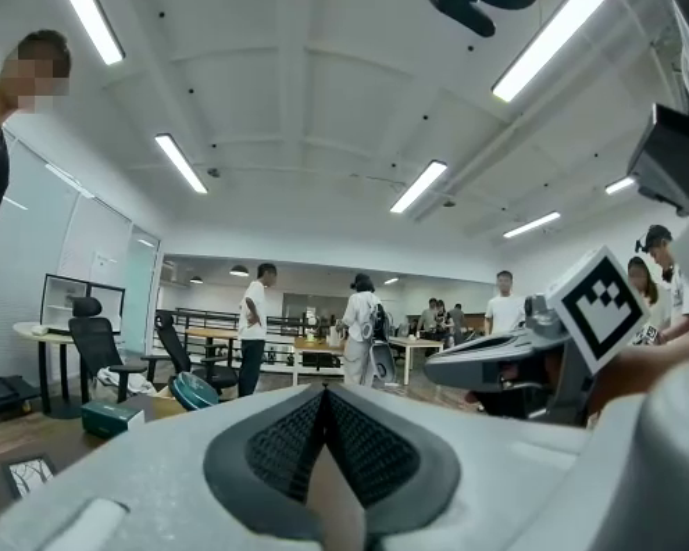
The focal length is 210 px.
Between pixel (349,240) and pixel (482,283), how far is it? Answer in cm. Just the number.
377
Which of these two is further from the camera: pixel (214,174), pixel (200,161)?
pixel (200,161)
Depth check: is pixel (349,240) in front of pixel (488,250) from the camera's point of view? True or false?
True
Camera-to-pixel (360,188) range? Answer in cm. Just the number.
403
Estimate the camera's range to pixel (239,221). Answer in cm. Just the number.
389
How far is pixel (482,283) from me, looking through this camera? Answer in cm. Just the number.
510
